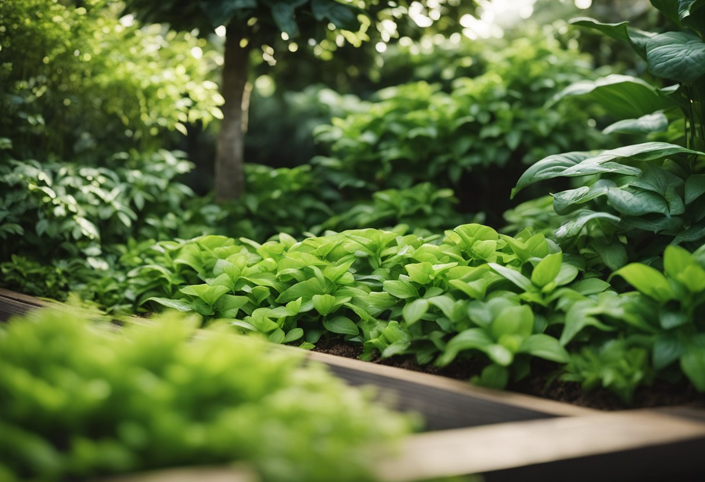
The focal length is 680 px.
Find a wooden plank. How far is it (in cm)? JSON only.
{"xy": [447, 396], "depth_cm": 110.0}
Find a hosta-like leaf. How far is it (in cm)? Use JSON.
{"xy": [598, 162], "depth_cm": 137.4}
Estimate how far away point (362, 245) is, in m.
1.511
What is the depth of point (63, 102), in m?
2.004
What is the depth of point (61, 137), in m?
2.028
